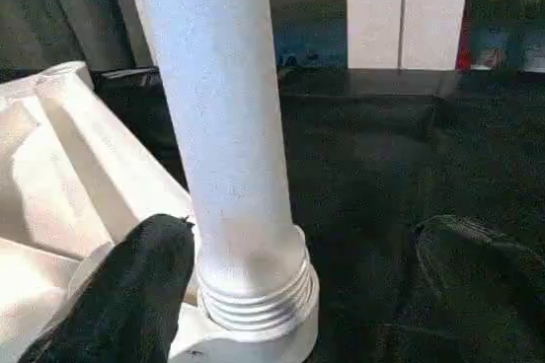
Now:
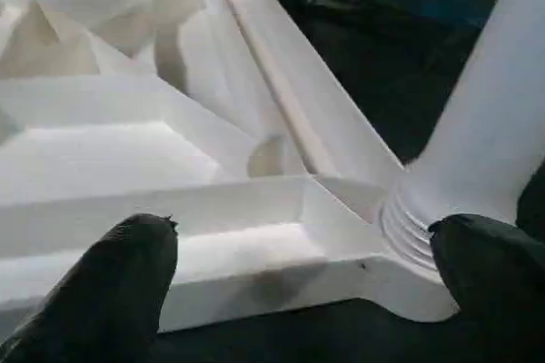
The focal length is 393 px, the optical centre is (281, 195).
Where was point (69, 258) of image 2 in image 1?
out of view
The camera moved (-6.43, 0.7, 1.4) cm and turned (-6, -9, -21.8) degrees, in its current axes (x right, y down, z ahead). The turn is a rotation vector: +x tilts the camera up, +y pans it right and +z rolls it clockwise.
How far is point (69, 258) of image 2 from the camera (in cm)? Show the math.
In image 1: out of view, so can't triangulate
Estimated depth ≈ 17.4 cm
